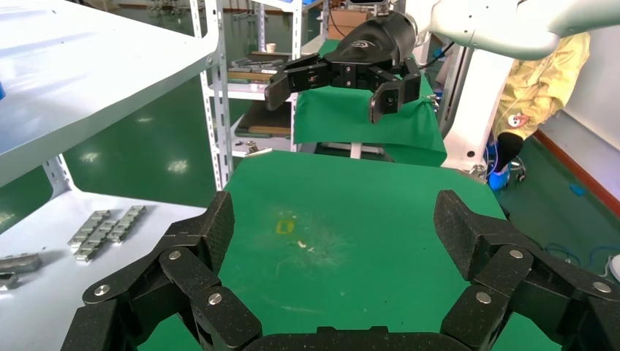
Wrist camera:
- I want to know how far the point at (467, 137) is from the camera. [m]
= 1.847
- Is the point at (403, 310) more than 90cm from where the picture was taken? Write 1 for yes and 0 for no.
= 0
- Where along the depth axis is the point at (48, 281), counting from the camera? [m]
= 0.589
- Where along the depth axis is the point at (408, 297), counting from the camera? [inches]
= 18.9
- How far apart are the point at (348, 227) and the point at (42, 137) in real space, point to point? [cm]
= 46.3
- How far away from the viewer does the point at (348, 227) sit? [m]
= 0.600
